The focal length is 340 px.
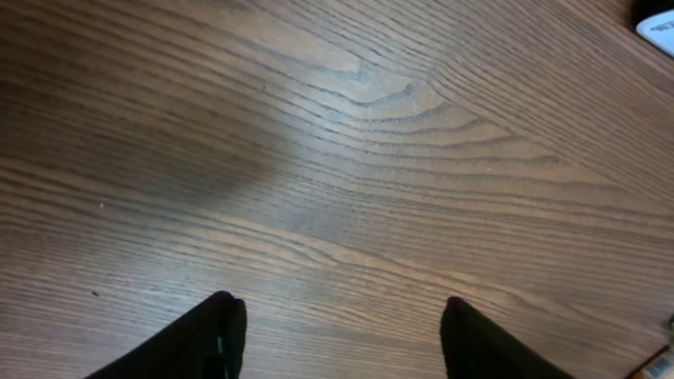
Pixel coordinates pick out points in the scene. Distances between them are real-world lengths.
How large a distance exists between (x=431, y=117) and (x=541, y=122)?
0.095 meters

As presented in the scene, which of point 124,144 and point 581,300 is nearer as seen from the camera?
point 124,144

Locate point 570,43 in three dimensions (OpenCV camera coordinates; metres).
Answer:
(0.166, -0.105, 0.243)

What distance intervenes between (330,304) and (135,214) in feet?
0.493

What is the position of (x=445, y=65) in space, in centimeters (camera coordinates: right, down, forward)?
(7.1, -8.2, 22.6)

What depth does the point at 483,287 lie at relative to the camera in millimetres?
300

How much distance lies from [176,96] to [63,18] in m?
0.060

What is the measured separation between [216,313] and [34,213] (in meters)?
0.183

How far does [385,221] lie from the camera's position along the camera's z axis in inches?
9.95

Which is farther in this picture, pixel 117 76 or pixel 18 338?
pixel 18 338

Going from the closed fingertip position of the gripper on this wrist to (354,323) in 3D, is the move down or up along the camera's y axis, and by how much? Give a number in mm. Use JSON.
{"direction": "down", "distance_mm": 74}

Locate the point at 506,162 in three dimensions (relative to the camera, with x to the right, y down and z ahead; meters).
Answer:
(0.129, -0.021, 0.263)

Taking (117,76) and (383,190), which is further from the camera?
(383,190)

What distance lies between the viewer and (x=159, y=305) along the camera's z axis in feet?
0.756

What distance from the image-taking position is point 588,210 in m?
0.301

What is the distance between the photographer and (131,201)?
0.670ft

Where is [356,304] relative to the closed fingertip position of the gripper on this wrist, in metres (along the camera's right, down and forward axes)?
(0.015, 0.057, 0.176)

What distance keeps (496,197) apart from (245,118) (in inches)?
7.82

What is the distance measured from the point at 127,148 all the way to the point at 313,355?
0.669 ft

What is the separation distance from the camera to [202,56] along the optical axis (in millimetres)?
189

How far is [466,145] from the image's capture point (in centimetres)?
24.9

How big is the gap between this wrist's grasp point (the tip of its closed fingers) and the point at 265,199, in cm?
14.0

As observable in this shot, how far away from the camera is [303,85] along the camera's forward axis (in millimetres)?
208

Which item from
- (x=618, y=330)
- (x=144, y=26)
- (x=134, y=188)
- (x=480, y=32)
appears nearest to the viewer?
(x=144, y=26)

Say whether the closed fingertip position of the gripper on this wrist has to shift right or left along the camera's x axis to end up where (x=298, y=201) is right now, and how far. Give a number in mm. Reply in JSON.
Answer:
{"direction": "left", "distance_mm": 26}

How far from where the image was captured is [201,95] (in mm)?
195

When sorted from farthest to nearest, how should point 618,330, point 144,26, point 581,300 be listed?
point 618,330 > point 581,300 > point 144,26
